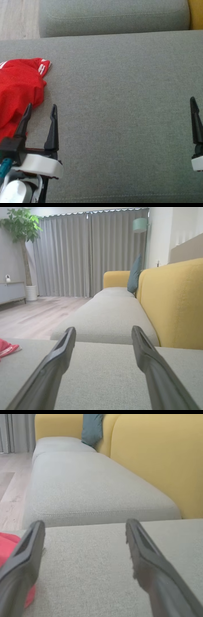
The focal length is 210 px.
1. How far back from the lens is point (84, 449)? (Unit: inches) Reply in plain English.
Looks like 66.8 inches.
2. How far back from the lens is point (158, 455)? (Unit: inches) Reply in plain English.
Looks like 38.6 inches.
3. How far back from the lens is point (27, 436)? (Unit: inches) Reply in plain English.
Looks like 134.1 inches.
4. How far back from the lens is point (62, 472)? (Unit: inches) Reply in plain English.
Looks like 38.4 inches.
